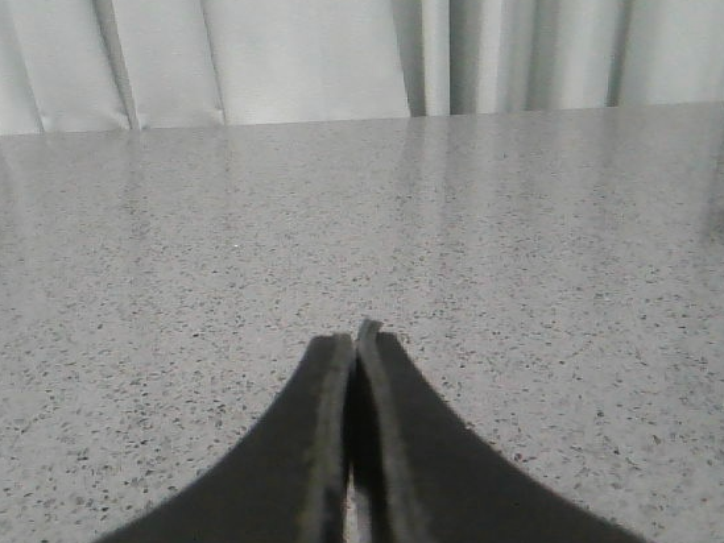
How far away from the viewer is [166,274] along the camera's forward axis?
0.355 metres

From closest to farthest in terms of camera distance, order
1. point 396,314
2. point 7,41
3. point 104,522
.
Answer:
point 104,522 < point 396,314 < point 7,41

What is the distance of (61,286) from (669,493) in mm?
296

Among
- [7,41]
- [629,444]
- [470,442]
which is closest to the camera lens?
[470,442]

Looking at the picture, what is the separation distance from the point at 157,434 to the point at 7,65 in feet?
1.758

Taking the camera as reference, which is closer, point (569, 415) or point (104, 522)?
point (104, 522)

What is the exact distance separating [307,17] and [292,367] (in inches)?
17.69

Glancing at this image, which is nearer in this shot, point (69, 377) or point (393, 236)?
point (69, 377)

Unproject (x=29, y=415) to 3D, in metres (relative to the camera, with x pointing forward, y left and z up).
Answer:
(0.251, 0.127, -0.055)

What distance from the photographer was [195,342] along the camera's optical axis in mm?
294

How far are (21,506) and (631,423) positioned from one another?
0.208 m

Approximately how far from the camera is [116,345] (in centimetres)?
29.3

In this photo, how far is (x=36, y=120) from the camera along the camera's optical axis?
647 mm

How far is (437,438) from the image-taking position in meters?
0.081

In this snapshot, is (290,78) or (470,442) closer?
(470,442)

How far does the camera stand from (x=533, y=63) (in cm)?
70.4

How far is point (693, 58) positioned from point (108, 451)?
2.298 feet

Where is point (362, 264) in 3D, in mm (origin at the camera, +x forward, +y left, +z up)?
(361, 0, 4)

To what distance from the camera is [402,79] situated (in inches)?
26.25

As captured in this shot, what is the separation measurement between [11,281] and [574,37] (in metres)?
0.579

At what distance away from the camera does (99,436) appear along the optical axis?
0.786ft

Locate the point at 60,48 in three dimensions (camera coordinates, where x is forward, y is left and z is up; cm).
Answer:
(60.9, 29.1, 21.5)

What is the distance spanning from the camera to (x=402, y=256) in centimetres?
36.9
